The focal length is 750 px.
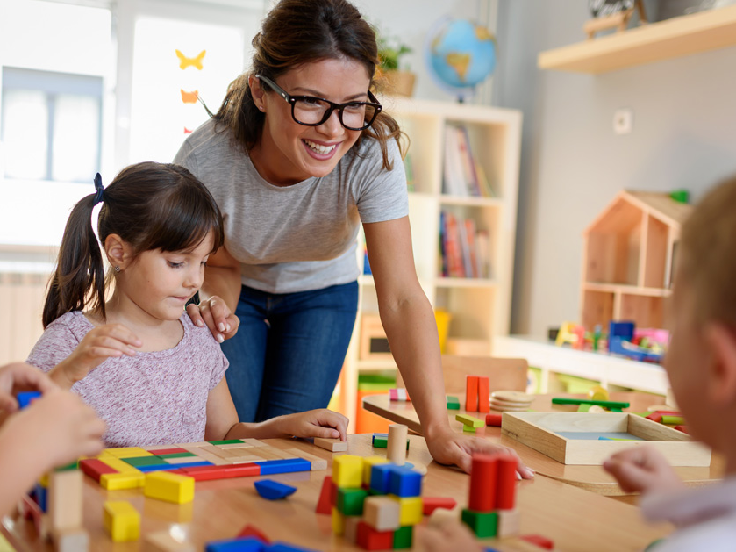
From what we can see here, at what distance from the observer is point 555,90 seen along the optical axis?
3877mm

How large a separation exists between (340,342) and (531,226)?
2427mm

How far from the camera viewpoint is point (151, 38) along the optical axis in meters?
3.73

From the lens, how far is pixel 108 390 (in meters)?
1.26

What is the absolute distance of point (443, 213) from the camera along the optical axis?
12.6 feet

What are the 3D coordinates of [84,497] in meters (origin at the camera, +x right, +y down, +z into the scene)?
(-0.32, 0.25, 0.84)

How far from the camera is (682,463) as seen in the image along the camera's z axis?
1195mm

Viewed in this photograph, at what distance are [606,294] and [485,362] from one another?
5.24ft

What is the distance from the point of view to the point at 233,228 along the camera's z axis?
5.35ft

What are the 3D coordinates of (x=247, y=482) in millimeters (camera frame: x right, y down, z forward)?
(-152, 260, 943)

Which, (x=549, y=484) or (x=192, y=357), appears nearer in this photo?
(x=549, y=484)

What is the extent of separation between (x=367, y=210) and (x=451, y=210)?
8.88 feet

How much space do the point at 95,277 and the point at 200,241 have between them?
208mm

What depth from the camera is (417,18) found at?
158 inches

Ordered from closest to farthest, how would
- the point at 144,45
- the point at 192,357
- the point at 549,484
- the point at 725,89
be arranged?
the point at 549,484 → the point at 192,357 → the point at 725,89 → the point at 144,45

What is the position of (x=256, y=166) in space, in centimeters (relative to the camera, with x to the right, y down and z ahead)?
(-24, -23, 159)

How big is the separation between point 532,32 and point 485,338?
65.6 inches

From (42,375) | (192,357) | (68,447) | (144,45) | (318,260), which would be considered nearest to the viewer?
(68,447)

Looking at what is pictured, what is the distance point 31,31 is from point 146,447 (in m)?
3.12

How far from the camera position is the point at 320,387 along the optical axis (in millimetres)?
1807

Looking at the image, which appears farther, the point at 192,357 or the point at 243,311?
the point at 243,311

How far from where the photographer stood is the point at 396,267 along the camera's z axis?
56.2 inches

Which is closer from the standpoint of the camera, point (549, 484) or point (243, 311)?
point (549, 484)
